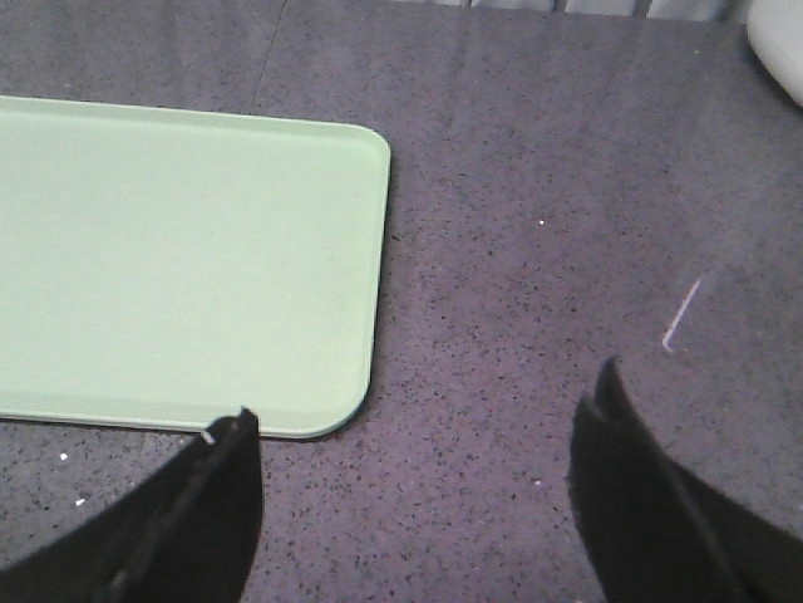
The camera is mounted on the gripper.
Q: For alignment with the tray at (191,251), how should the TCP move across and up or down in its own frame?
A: left by 5.4in, then down by 1.8in
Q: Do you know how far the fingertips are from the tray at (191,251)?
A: 12.3in
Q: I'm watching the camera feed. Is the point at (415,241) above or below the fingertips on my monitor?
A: above
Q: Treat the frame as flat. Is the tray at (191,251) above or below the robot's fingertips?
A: above
